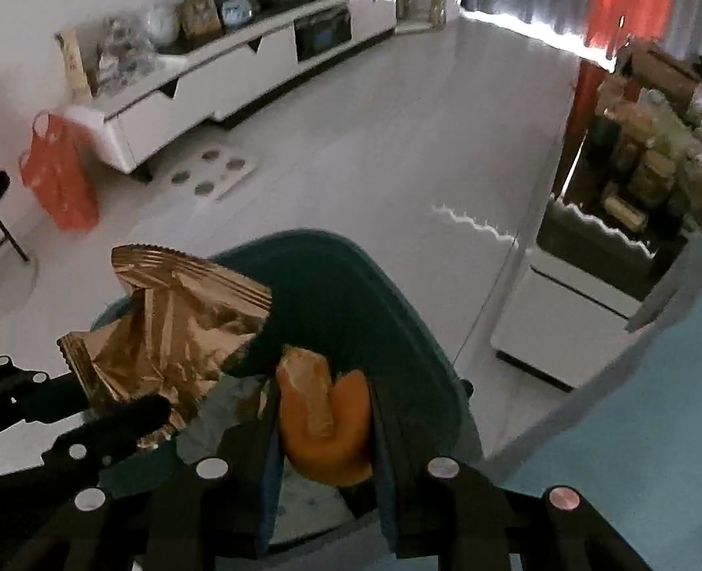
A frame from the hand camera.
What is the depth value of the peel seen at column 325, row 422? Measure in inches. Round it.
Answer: 4 inches
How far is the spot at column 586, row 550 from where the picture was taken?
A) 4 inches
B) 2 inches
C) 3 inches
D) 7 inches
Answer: B)
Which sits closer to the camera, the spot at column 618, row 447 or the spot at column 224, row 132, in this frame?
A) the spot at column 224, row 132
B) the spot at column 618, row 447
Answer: B)
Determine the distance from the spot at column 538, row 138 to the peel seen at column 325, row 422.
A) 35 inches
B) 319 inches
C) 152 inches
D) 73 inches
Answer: D)
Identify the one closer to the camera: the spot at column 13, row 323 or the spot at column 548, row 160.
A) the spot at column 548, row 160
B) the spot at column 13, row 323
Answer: B)
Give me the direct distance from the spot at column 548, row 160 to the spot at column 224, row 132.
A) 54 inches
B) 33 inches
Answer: A)
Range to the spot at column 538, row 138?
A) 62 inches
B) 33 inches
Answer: A)
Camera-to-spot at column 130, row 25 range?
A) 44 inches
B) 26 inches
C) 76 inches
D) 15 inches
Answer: A)
